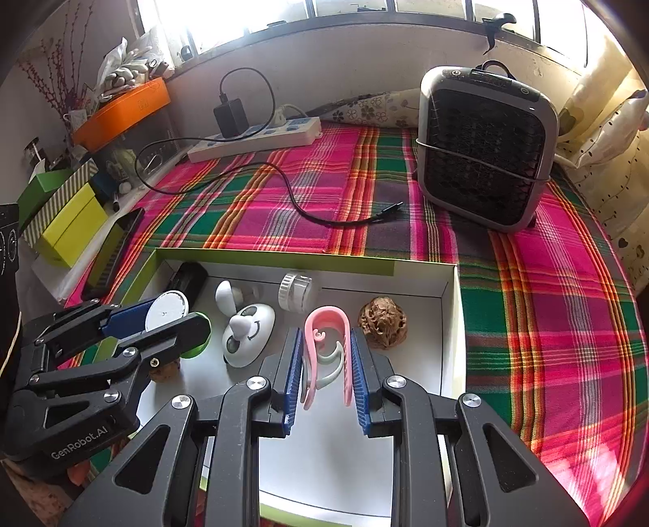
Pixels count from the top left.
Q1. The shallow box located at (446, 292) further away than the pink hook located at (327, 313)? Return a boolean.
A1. true

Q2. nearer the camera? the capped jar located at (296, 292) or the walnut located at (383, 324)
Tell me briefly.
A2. Going with the walnut.

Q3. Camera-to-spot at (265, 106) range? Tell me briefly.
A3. Somewhere near 41.9 centimetres.

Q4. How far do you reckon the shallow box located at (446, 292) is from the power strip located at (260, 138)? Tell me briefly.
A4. About 35.3 centimetres, straight-line.

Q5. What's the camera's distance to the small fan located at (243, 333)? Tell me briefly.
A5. 13.7 centimetres or so.

